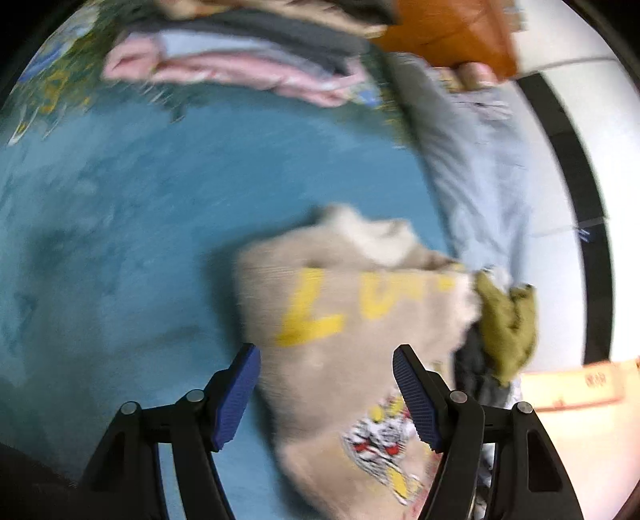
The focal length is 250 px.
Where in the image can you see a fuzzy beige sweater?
(352, 320)

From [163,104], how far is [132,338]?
19.2 centimetres

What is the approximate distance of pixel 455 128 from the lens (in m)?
0.416

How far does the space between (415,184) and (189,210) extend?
15.91 inches

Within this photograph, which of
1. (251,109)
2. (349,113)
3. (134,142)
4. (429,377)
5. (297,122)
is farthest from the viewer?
(349,113)

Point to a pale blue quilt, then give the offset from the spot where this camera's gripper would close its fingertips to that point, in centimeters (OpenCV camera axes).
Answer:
(480, 168), offset (37.5, -30.2, 32.5)

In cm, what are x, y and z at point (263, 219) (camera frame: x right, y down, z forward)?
(-5.0, -5.0, 19.3)

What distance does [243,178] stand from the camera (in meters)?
0.186

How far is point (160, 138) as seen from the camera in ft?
0.451

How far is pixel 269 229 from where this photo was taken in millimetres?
196

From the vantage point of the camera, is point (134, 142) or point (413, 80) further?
point (413, 80)

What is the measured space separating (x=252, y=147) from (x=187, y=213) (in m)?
0.094

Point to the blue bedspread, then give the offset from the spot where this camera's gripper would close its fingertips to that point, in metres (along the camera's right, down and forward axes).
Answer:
(140, 224), offset (-0.120, -0.072, -0.004)

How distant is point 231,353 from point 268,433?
71 millimetres

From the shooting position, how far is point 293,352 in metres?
0.148

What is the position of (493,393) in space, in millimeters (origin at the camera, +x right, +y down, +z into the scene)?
(384, 256, 414)

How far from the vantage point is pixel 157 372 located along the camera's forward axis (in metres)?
0.120

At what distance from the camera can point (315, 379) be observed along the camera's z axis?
0.152m

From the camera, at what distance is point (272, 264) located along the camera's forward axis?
0.492ft

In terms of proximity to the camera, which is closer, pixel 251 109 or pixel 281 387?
pixel 281 387
